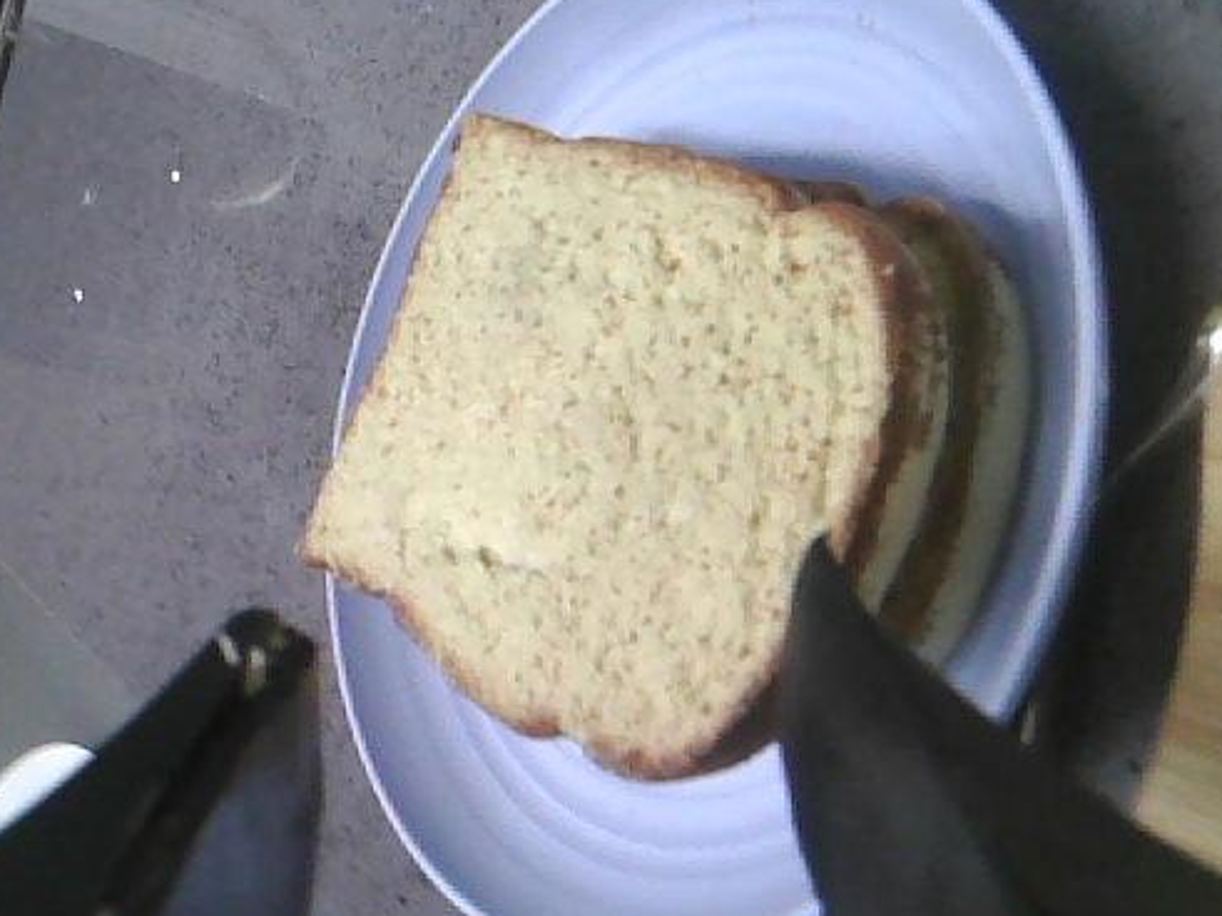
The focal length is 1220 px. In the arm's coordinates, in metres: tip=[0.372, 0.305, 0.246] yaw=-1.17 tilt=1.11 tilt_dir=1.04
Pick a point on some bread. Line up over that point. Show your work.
Bread: pixel (623, 459)
Where the gripper would land: (1147, 776)
Gap right in the image ~ -0.059 m
Gap up in the image ~ 0.058 m
Image right, in the arm's axes = (cos(yaw), sin(yaw)) = (cos(-1.17), sin(-1.17)) = (0.390, -0.921)
Image up, in the arm's axes = (-sin(yaw), cos(yaw)) = (0.921, 0.390)
Move = gap right * image right + gap up * image up = -0.059 * (0.390, -0.921) + 0.058 * (0.921, 0.390) = (0.030, 0.077) m
Goal = tip + move = (0.372, 0.305) + (0.030, 0.077) = (0.402, 0.382) m
Length of the move = sqrt(0.030**2 + 0.077**2) = 0.083 m
Lined up to begin with (within 0.02 m)? 0.083 >= 0.02, so no
